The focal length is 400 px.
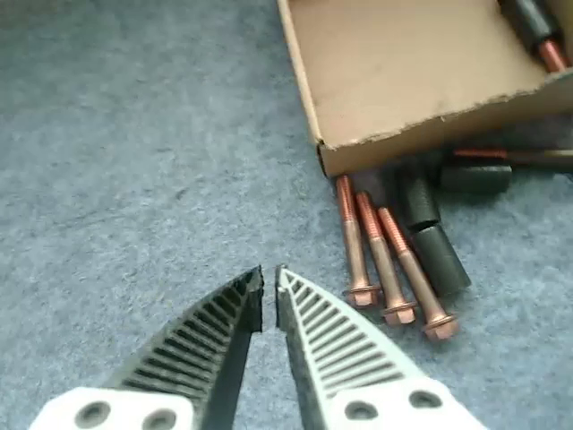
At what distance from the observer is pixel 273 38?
27.6 cm

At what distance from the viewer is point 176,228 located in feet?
0.830

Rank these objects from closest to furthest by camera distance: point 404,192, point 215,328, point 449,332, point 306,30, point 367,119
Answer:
point 215,328 → point 449,332 → point 404,192 → point 367,119 → point 306,30

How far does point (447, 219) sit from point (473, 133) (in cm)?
5.0

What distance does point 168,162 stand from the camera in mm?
267

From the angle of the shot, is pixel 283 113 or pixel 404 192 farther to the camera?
pixel 283 113

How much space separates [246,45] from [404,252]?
0.176 meters

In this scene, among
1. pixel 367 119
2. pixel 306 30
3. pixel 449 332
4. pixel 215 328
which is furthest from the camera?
pixel 306 30

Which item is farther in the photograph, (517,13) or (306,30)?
(306,30)

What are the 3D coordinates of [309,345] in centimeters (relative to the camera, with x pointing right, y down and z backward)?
(0.5, 3.1, -9.5)

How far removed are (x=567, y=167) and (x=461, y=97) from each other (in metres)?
0.066

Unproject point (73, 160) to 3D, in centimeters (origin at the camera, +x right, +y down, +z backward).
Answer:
(-14.9, -3.8, -28.4)

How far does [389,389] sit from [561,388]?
165 mm

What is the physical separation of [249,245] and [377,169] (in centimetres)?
8.7

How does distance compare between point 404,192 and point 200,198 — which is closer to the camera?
point 404,192

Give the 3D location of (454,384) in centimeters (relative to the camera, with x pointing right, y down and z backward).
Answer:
(8.3, 8.4, -20.0)

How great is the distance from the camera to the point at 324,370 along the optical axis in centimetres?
8.7

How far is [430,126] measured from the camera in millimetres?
193

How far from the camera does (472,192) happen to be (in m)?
0.213

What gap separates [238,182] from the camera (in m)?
0.252

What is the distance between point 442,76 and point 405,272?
11.8cm

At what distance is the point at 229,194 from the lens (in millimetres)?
251

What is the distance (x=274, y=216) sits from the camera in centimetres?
24.1
